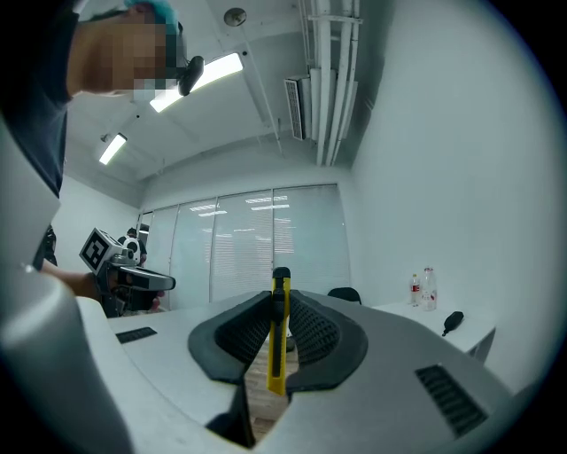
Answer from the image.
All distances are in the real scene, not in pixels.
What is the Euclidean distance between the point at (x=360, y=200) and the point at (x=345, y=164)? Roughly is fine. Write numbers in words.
three feet
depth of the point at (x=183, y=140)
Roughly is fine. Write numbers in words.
seven feet
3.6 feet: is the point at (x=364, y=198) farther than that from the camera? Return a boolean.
true
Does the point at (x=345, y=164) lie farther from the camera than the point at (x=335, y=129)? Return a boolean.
true
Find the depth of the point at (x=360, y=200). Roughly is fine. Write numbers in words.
six feet
